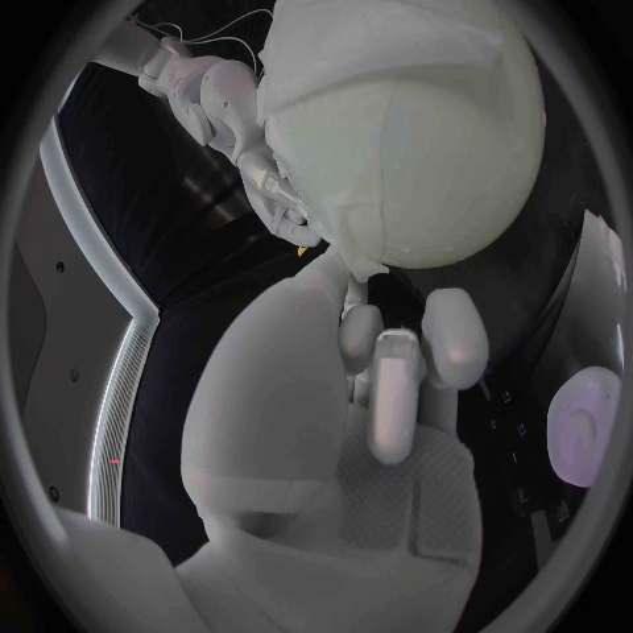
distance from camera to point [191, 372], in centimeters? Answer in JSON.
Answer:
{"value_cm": 75.1}
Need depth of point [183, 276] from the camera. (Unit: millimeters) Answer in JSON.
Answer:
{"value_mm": 1059}
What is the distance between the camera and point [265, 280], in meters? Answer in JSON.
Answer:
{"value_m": 0.902}
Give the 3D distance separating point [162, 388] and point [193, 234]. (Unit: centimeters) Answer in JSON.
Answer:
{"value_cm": 75.7}
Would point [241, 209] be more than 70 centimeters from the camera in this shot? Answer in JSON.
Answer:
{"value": true}
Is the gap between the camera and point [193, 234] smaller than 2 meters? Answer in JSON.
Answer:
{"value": true}
